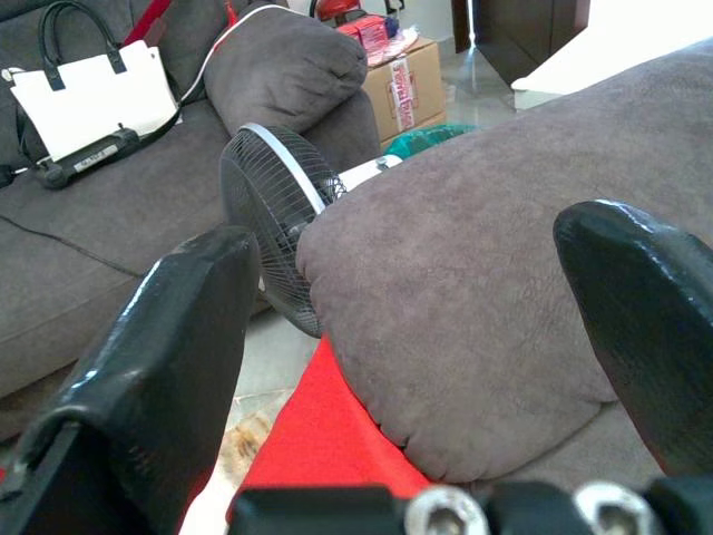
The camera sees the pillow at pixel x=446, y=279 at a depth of 33.2cm.
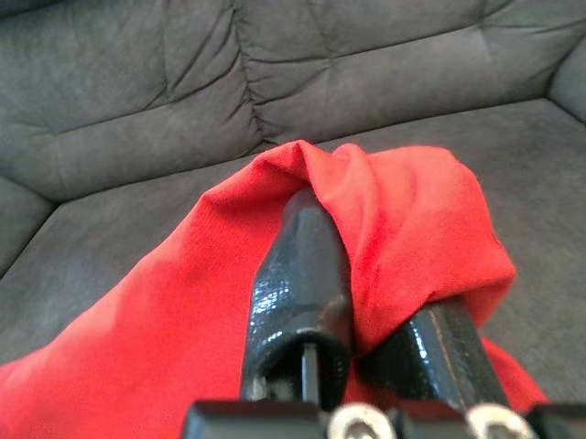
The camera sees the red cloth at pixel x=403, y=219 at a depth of 5.9cm.
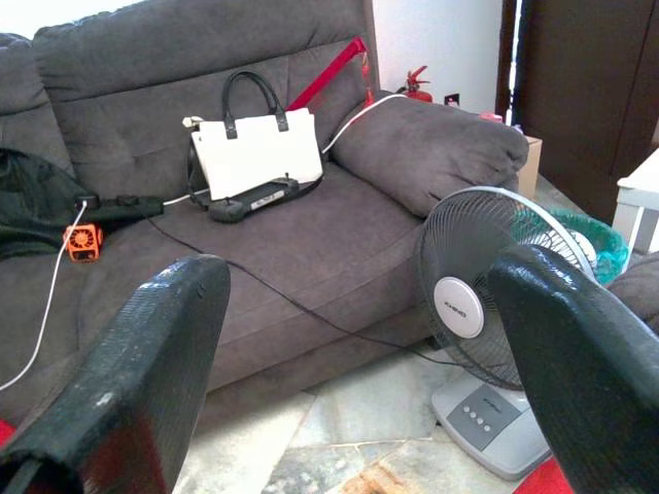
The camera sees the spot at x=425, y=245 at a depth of 71.2cm.
